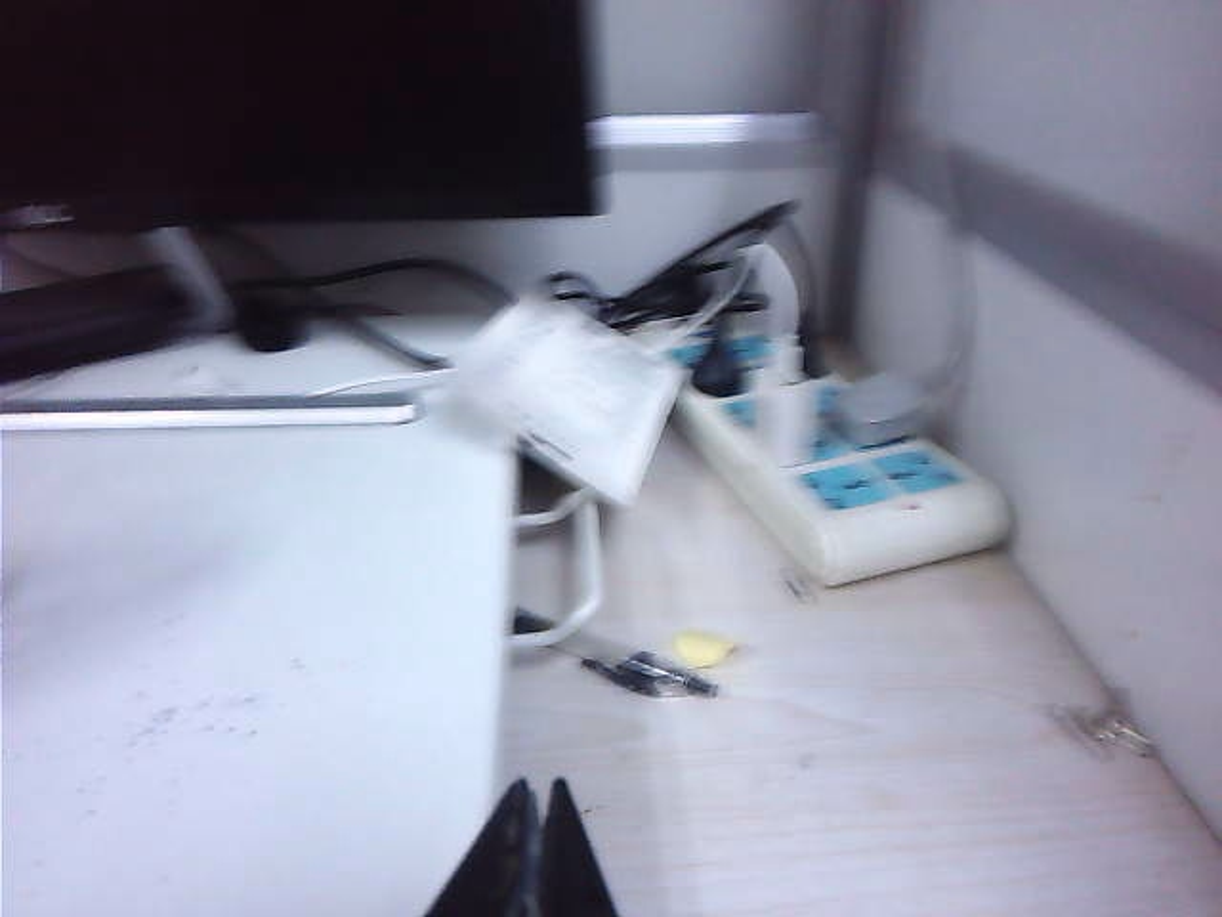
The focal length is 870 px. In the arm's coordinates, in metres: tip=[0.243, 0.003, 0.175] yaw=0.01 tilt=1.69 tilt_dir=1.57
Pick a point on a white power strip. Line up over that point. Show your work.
White power strip: at (860, 478)
Going straight down, the gripper lands: below the picture
Offset right in the picture ≈ 0.119 m
Offset up in the picture ≈ 0.319 m
Picture right, in the arm's axes = (cos(yaw), sin(yaw)) = (cos(0.01), sin(0.01)) = (1.000, 0.010)
Picture up, in the arm's axes = (-sin(yaw), cos(yaw)) = (-0.010, 1.000)
Move = offset right × picture right + offset up × picture up = 0.119 × (1.000, 0.010) + 0.319 × (-0.010, 1.000) = (0.116, 0.320) m
Target = tip + move = (0.243, 0.003) + (0.116, 0.320) = (0.359, 0.323) m
Distance to move = √(0.116² + 0.320²) = 0.340 m
Lined up before moving (within 0.02 m)? 0.340 ≥ 0.02, so no
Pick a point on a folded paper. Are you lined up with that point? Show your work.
Folded paper: at (568, 400)
Going straight down, the gripper lands: below the picture
Offset right in the picture ≈ -0.027 m
Offset up in the picture ≈ 0.346 m
Picture right, in the arm's axes = (cos(yaw), sin(yaw)) = (cos(0.01), sin(0.01)) = (1.000, 0.010)
Picture up, in the arm's axes = (-sin(yaw), cos(yaw)) = (-0.010, 1.000)
Move = offset right × picture right + offset up × picture up = -0.027 × (1.000, 0.010) + 0.346 × (-0.010, 1.000) = (-0.030, 0.346) m
Target = tip + move = (0.243, 0.003) + (-0.030, 0.346) = (0.213, 0.349) m
Distance to move = √((-0.030)² + 0.346²) = 0.347 m
Lined up (within 0.02 m)? 0.347 ≥ 0.02, so no
